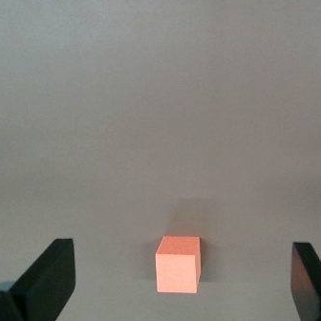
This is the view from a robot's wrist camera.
Operator: The orange block seen at (x=179, y=264) width? [meters] Use a full sentence.
Robot: Measured across, the orange block seen at (x=179, y=264) comes to 0.070 m.
Operator: How far is the orange block seen at (x=179, y=264) from me, looking through this camera? [meters] Use a full sentence.
Robot: From the viewpoint of this photo, the orange block seen at (x=179, y=264) is 0.553 m away.
